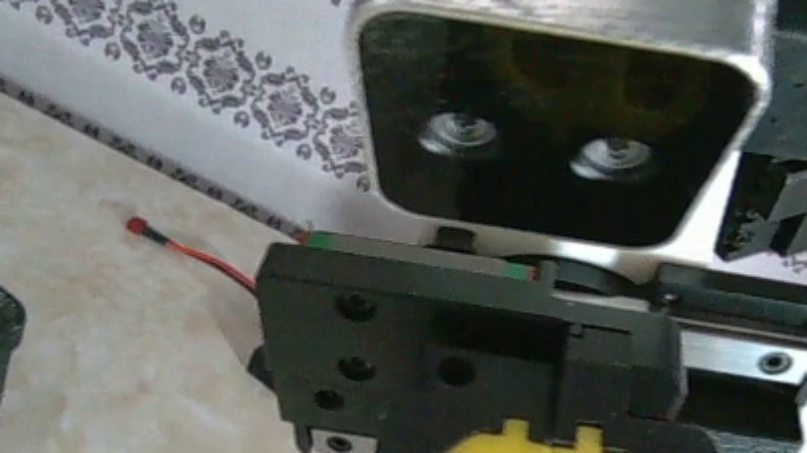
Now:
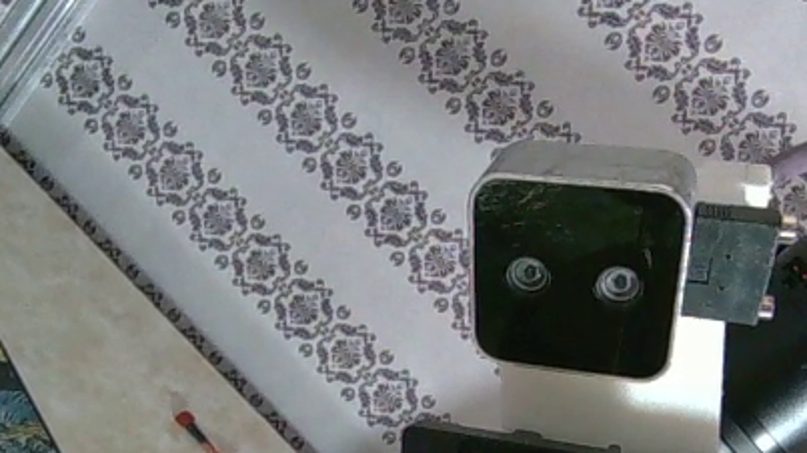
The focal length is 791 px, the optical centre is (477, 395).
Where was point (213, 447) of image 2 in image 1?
[178, 245]
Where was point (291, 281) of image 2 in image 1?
[194, 45]
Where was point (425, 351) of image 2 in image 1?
hidden
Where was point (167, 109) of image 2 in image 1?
out of view
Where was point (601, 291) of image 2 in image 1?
moved
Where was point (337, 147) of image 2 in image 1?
out of view
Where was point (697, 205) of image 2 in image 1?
moved
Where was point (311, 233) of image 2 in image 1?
out of view
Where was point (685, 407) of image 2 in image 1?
moved
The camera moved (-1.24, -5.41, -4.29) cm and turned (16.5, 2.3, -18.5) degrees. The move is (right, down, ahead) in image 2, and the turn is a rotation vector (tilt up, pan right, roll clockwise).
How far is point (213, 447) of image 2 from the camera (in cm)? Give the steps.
Match in image 1: (178, 245)
Lens distortion: small
With the camera's turn undone = (178, 245) rotated by (-16.5, -2.3, 18.5) degrees = (177, 379)
Shift in y = 379 - 447 = -68 px
Pixels from centre = 379 - 395 = -16 px
Depth = (focal length * move down - pixels from centre * move ahead) / shift = (791 * (-5.41) - (-16) * (-4.29)) / (-68) = (-4279.31 - 68.64) / (-68) = -4347.95 / (-68) = 63.9 cm
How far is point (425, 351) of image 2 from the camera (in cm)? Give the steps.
Match in image 1: hidden, so can't triangulate
Estimated depth: about 76.3 cm
